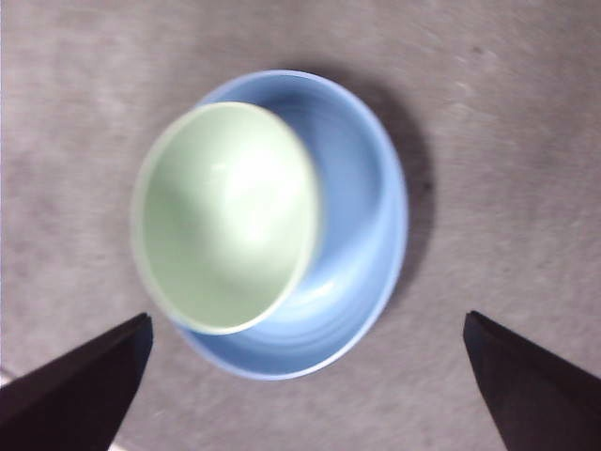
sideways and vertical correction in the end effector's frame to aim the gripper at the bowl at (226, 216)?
Left: 6.1 centimetres / down: 3.6 centimetres

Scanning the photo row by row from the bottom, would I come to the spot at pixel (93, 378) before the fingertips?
Yes

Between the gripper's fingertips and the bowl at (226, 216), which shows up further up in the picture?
The bowl at (226, 216)

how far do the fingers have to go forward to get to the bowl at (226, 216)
18.9 centimetres

